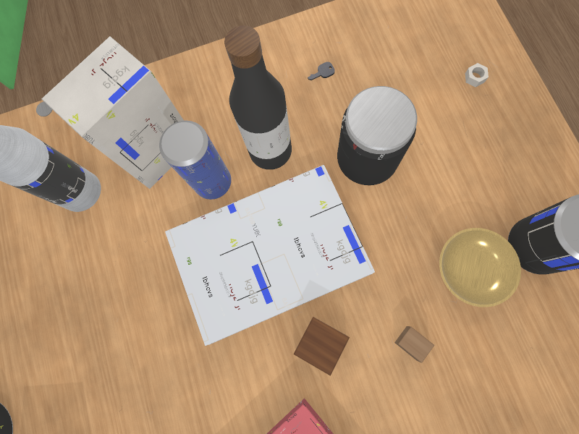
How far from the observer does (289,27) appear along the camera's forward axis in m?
0.61

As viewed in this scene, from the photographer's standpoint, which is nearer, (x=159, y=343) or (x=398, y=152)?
(x=398, y=152)

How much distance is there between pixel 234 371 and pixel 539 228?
1.272 feet

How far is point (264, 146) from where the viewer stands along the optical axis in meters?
0.48

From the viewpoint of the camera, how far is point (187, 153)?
0.42 m

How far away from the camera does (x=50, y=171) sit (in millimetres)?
459

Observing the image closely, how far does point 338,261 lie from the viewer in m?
0.51

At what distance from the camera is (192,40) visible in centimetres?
154.0

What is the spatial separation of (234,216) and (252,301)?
0.11 m

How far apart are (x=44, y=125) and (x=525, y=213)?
2.238 feet

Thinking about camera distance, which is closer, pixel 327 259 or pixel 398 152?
pixel 398 152

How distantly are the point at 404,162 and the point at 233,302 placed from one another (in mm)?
293

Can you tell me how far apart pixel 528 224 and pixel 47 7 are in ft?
6.21

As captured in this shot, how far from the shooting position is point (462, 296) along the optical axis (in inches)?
19.12

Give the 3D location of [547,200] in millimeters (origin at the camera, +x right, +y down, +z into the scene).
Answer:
(335, -21, 525)

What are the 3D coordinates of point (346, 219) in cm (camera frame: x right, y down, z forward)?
(7.3, 0.3, 51.7)

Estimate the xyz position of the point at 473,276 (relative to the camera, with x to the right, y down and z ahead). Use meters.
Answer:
(0.230, 0.075, 0.504)

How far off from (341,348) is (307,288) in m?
0.08

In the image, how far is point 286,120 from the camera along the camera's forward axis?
0.47m

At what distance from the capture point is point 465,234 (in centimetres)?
50.3
